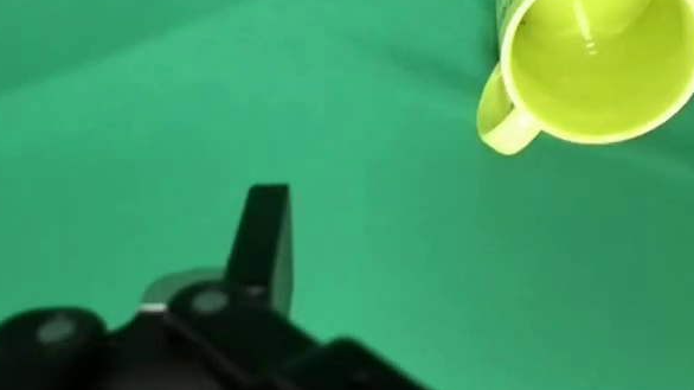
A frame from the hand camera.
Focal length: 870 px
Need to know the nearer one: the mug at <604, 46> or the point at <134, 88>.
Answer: The mug at <604, 46> is nearer.
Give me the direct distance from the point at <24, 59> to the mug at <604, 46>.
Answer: 32.4 centimeters
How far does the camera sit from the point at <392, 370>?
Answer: About 9.6 centimeters.
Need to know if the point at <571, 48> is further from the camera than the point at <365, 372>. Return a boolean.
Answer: true
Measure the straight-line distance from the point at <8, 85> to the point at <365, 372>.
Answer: Roughly 47.0 centimeters.
